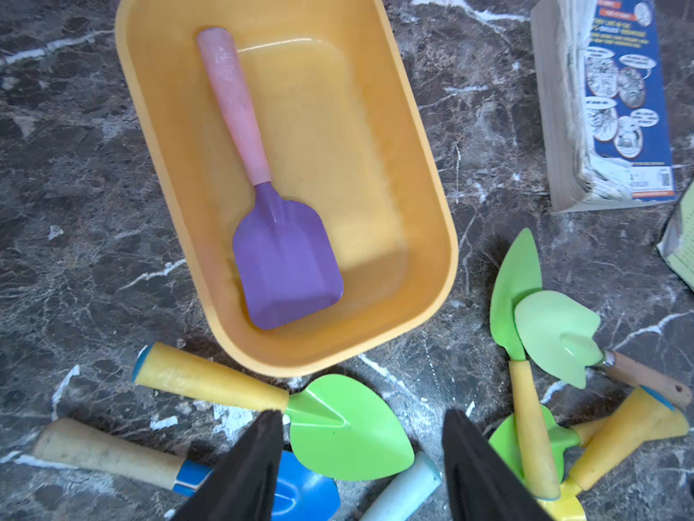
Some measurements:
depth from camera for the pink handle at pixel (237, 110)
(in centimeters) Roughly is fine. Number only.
21
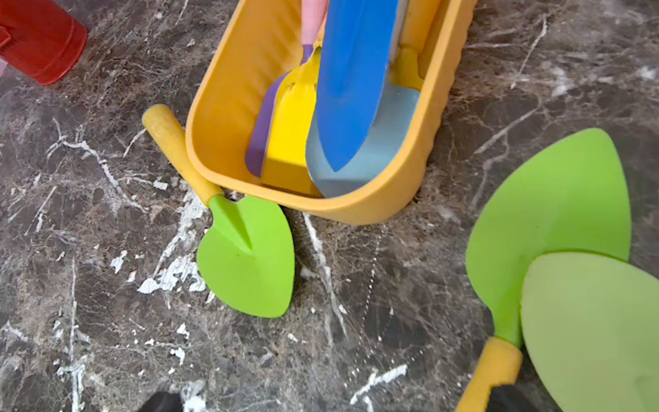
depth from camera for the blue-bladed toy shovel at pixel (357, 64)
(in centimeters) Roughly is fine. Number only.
23
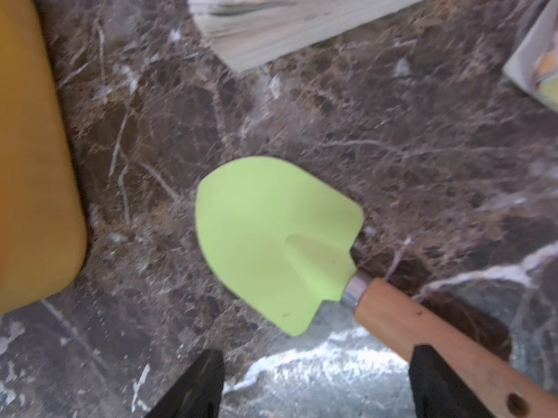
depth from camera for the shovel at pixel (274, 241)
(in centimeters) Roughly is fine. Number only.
16
